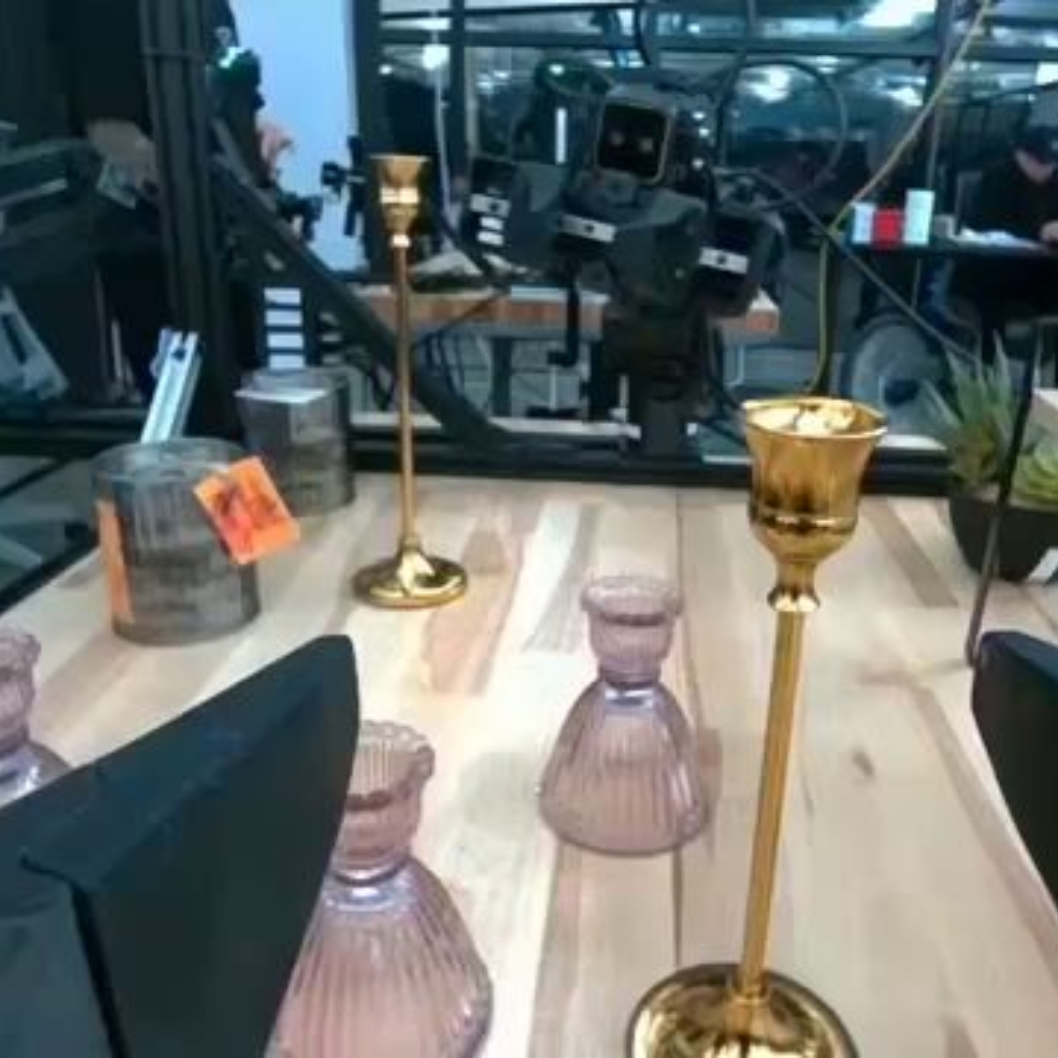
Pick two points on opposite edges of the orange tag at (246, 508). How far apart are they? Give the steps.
Actual size: about 5.0 cm
Edges: (224, 468), (271, 553)
Size in the image = sqrt((271 - 224)^2 + (553 - 468)^2) = 97 px
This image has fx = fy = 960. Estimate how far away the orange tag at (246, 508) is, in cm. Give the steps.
Depth = focal length * actual size / size in the image = 960 * 5.0 / 97 = 49.5 cm
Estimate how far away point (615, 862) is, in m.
0.350
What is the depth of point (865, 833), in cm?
36.8
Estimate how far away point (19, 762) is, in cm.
31.0
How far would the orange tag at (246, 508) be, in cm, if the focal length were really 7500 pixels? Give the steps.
Depth = focal length * actual size / size in the image = 7500 * 5.0 / 97 = 386.6 cm
